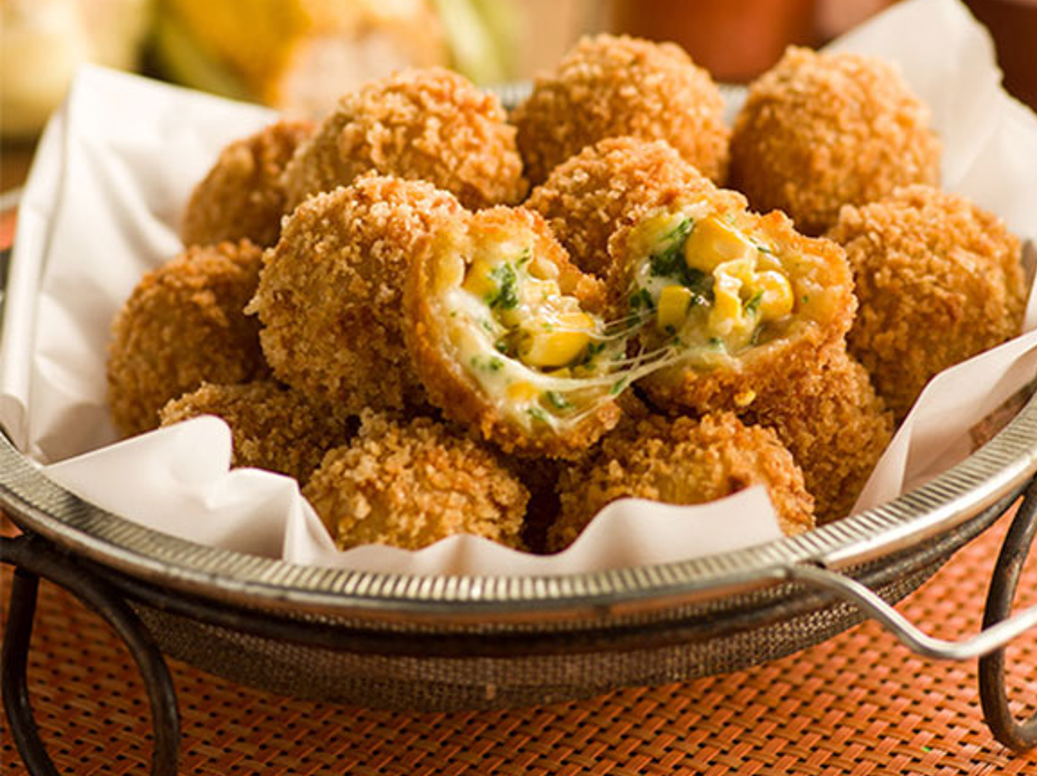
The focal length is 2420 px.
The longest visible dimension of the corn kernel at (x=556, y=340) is 0.5 inches.
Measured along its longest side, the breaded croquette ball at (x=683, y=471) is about 1.4 inches.
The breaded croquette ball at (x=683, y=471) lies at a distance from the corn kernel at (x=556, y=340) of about 1.1 inches.
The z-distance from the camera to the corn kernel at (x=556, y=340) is 14.3 inches.
